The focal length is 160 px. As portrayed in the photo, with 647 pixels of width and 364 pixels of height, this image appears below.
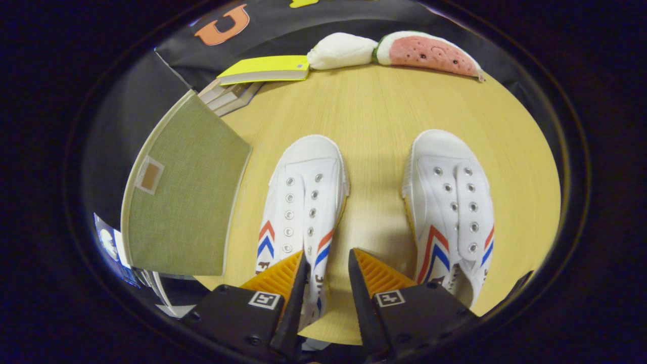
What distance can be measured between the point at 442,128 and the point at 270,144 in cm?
25.7

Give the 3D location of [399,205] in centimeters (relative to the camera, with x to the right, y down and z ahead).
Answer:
(7.0, 2.2, 15.0)

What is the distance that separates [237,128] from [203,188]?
0.212 m

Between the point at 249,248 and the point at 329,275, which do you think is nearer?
the point at 329,275

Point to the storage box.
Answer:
(187,197)

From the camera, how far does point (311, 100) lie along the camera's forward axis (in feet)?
0.876

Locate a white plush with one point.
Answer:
(341,50)

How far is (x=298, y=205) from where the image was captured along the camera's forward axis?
0.493 feet

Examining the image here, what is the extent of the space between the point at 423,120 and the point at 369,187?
0.140 meters

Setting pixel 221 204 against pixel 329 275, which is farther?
pixel 221 204

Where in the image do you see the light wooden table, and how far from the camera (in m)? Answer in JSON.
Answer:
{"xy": [384, 116], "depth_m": 0.201}

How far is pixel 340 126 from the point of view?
0.695 ft

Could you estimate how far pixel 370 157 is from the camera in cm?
17.8

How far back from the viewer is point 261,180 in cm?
21.3

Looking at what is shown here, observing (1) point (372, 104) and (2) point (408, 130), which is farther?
(1) point (372, 104)

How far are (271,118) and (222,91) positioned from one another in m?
0.226

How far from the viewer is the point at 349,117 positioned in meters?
0.217

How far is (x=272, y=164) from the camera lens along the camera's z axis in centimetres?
21.8

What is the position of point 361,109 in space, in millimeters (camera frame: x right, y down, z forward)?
(50, -132, 219)

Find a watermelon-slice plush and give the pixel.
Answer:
(429, 53)

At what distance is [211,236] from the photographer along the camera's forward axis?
17.2cm
